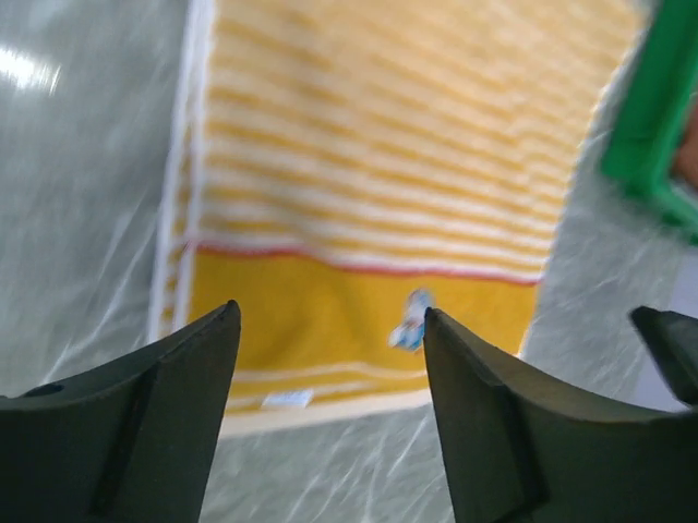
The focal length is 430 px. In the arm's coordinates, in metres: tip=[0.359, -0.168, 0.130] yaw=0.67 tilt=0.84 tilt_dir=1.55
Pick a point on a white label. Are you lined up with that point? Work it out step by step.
White label: pixel (297, 398)
Spot straight below the gripper: (230, 256)
Error right in the picture: about 0.041 m
Error up in the picture: about -0.106 m
Picture right, in the arm's axes = (cos(yaw), sin(yaw)) = (cos(0.67), sin(0.67)) = (0.784, 0.621)
Picture up, in the arm's axes = (-sin(yaw), cos(yaw)) = (-0.621, 0.784)
Move = error right * picture right + error up * picture up = 0.041 * (0.784, 0.621) + (-0.106) * (-0.621, 0.784) = (0.098, -0.058) m
Target = tip + move = (0.359, -0.168) + (0.098, -0.058) = (0.457, -0.226) m
Distance to move = sqrt(0.098^2 + (-0.058)^2) = 0.114 m
Lined up (within 0.02 m)? 0.114 >= 0.02, so no
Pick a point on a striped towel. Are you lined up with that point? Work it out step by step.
Striped towel: pixel (374, 155)
Spot straight below the gripper: (230, 256)
Error right in the picture: about 0.094 m
Error up in the picture: about 0.052 m
Picture right, in the arm's axes = (cos(yaw), sin(yaw)) = (cos(0.67), sin(0.67)) = (0.784, 0.621)
Picture up, in the arm's axes = (-sin(yaw), cos(yaw)) = (-0.621, 0.784)
Move = error right * picture right + error up * picture up = 0.094 * (0.784, 0.621) + 0.052 * (-0.621, 0.784) = (0.041, 0.099) m
Target = tip + move = (0.359, -0.168) + (0.041, 0.099) = (0.400, -0.069) m
Distance to move = sqrt(0.041^2 + 0.099^2) = 0.107 m
Lined up (within 0.02 m)? 0.107 >= 0.02, so no
